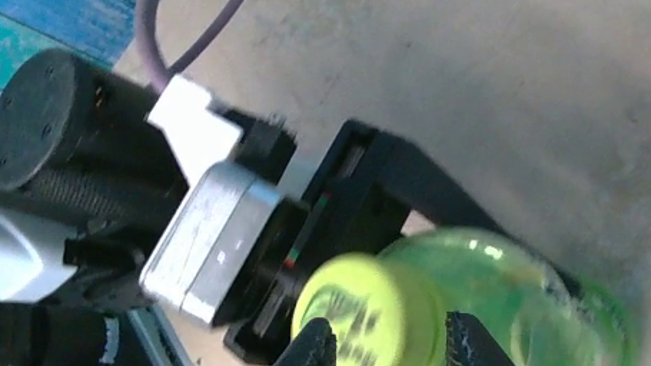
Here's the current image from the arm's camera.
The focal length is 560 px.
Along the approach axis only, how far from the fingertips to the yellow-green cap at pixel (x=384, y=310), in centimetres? 1.7
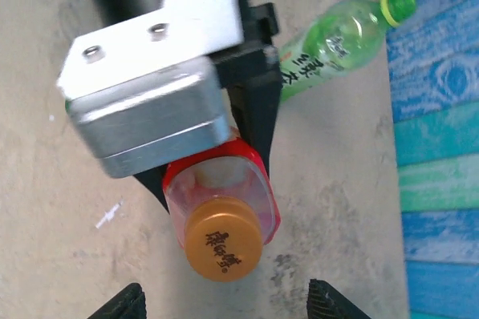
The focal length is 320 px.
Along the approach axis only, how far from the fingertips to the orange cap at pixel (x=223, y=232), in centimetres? 3.2
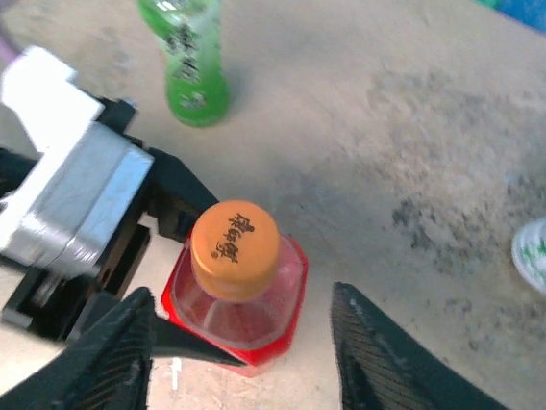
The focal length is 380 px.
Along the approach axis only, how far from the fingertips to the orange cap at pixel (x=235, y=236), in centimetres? 2.9
